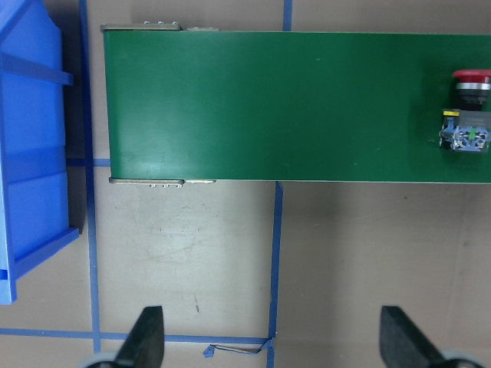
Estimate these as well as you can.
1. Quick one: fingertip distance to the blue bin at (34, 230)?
Around 325 mm, I'd say.
